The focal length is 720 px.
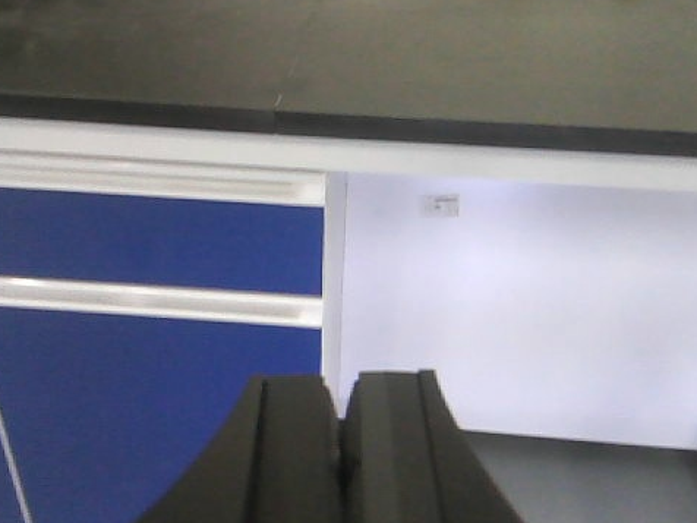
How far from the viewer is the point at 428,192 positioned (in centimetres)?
103.9

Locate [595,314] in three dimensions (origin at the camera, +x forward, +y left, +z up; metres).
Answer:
(1.125, -0.380, -0.081)

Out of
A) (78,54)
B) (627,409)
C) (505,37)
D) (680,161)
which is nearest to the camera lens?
(680,161)

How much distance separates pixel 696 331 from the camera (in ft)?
3.69

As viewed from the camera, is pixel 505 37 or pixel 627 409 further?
pixel 627 409

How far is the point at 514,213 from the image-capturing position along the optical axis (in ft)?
3.43

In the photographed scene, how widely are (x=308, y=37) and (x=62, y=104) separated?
283 mm

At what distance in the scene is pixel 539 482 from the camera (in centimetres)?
120.9

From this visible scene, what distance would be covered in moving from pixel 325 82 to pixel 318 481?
618 mm

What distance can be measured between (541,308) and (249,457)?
1082 mm

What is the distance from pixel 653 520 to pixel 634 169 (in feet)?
2.49

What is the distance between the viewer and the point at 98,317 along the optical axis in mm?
787

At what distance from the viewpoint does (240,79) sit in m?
0.68

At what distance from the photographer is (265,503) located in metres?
0.09

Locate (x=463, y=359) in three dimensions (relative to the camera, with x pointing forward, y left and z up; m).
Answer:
(1.197, -0.190, -0.162)

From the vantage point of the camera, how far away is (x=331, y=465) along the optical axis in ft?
0.32

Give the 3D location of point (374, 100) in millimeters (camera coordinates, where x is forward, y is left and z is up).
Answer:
(647, -23, 145)

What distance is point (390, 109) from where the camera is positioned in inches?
24.85

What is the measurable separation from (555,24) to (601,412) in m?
0.67

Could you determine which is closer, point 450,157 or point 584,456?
point 450,157

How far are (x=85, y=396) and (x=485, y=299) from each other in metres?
0.60

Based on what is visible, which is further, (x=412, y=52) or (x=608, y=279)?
(x=608, y=279)

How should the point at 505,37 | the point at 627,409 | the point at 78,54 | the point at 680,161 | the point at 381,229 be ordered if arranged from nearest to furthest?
the point at 680,161 → the point at 78,54 → the point at 505,37 → the point at 381,229 → the point at 627,409
